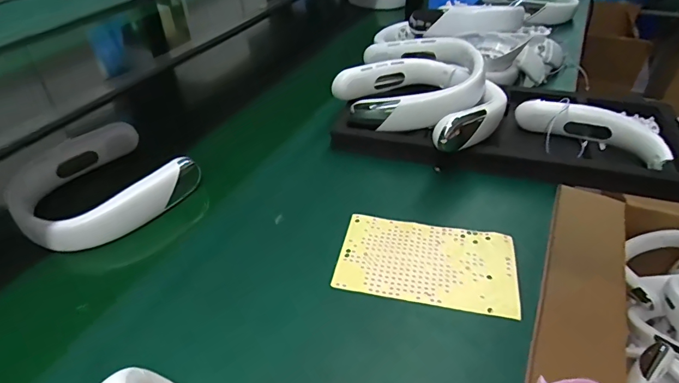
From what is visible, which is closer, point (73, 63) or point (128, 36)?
point (73, 63)

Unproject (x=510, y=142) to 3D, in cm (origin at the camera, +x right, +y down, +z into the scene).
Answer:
(24.5, -7.0, 62.7)

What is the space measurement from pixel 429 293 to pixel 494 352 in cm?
8.1

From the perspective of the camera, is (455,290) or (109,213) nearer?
(455,290)

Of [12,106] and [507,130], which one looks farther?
[12,106]

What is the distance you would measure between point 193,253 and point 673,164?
610 mm

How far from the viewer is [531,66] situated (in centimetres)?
77.6

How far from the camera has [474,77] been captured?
0.60 m

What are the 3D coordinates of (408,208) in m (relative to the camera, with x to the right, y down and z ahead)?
(0.095, 0.024, 0.601)

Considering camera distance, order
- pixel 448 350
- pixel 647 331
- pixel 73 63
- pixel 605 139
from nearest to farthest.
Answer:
pixel 448 350, pixel 605 139, pixel 647 331, pixel 73 63

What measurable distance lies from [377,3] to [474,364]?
1.03m

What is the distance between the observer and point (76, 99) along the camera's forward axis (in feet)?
5.35

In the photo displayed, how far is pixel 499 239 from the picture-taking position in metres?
0.50

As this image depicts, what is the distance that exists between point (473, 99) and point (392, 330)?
361 mm

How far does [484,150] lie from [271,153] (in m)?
0.30

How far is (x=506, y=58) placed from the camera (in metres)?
0.74

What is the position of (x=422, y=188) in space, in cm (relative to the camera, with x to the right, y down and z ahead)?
(11.7, -0.4, 61.6)

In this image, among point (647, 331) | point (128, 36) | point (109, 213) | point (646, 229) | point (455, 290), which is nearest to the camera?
point (455, 290)

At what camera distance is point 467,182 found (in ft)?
1.99

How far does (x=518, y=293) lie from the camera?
17.47 inches

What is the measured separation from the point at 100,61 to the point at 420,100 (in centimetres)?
207.9

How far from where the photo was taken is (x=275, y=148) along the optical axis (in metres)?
0.67

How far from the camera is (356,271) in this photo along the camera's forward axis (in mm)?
471
